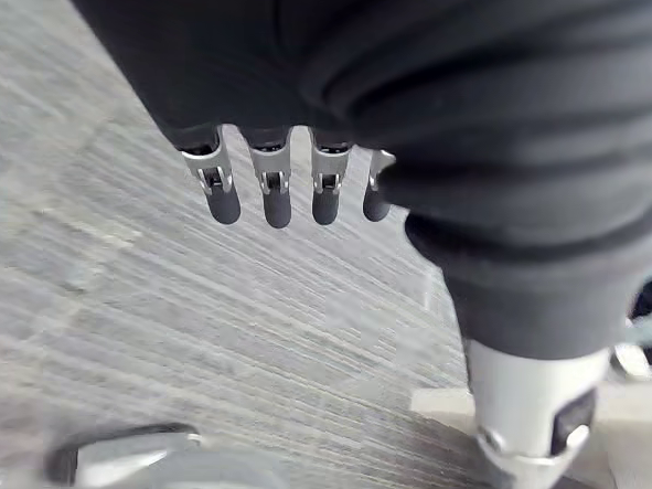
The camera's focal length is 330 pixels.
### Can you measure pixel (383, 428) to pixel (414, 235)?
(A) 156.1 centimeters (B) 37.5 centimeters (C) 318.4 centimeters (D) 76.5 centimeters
D

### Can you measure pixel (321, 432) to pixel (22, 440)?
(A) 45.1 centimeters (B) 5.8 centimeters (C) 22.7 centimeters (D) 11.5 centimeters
A

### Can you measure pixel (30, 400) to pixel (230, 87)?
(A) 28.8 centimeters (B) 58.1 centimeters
B

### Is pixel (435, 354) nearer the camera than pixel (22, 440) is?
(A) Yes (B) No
B

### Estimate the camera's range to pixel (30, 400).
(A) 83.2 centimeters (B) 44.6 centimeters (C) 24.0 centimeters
B

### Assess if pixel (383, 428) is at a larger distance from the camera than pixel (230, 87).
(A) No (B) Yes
B

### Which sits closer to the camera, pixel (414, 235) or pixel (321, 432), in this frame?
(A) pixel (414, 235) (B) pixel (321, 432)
A

